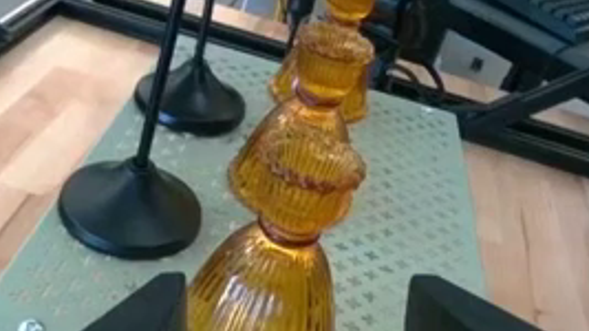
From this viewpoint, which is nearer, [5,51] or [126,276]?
[126,276]

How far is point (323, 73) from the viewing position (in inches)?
12.71

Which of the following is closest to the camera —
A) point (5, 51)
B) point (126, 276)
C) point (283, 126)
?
point (283, 126)

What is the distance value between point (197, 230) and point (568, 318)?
0.356 metres

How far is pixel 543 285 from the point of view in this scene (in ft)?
1.919

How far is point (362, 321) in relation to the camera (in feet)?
1.022

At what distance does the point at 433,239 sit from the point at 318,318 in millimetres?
124

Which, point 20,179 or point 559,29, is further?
point 559,29

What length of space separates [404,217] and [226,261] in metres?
0.144

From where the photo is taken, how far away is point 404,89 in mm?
793

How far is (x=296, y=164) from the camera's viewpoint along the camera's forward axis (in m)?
0.223

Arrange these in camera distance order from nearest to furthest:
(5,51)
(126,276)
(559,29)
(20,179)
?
(126,276) → (20,179) → (5,51) → (559,29)

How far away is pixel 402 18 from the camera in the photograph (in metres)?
0.743

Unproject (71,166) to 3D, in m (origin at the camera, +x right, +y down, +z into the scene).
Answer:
(-0.175, 0.001, 0.546)

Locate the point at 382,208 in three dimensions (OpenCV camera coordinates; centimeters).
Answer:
(4.6, 2.3, 38.3)

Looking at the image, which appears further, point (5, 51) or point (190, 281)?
point (5, 51)

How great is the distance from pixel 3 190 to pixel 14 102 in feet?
0.404

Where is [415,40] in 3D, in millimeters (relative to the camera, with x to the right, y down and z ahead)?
(127, -133, 779)

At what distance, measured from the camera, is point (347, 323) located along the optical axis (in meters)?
0.308

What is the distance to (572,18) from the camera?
2.895 feet

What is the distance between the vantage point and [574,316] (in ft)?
1.849

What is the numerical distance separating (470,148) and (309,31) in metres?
0.452

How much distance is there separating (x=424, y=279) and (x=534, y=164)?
2.232 feet
